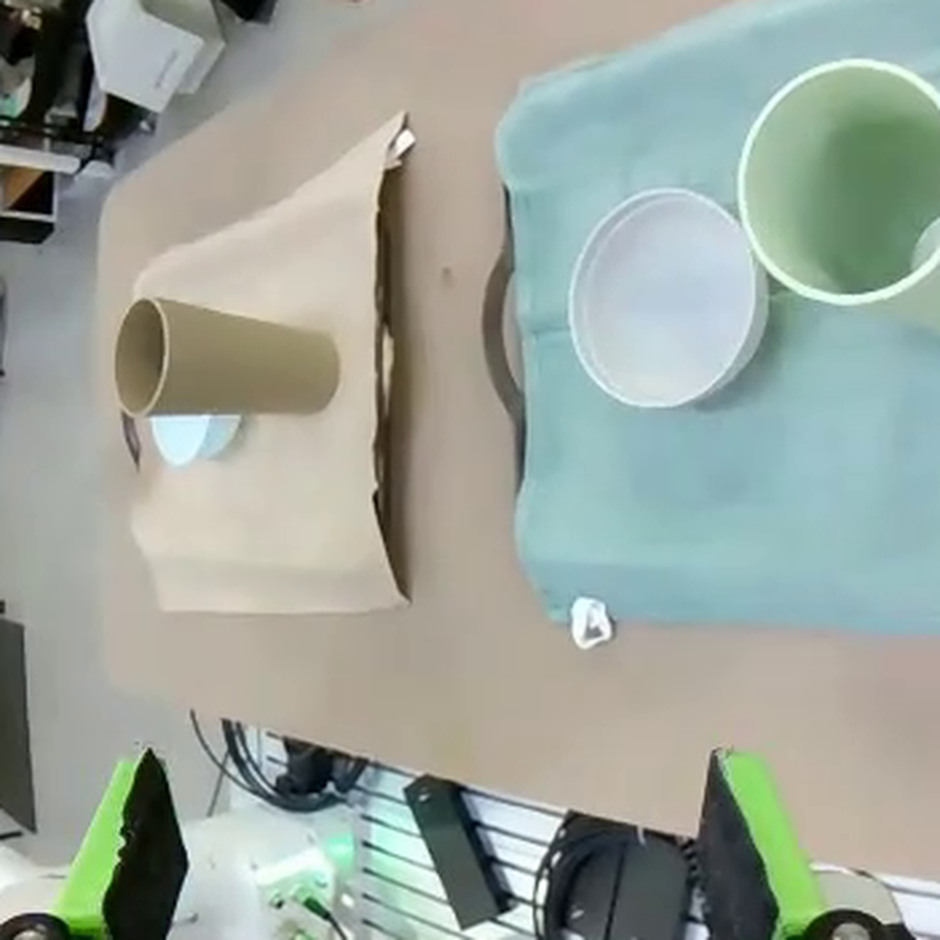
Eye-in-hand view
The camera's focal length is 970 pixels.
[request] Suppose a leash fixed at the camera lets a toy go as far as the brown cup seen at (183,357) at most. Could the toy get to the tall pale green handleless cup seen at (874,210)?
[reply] yes
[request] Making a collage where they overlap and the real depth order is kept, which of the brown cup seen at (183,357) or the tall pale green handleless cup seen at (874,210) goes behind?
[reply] the brown cup
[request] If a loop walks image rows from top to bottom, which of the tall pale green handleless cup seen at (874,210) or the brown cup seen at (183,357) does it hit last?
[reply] the brown cup
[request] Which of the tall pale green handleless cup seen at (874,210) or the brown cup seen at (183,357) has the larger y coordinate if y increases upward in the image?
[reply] the tall pale green handleless cup
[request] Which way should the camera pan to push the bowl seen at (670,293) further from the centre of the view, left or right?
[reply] left
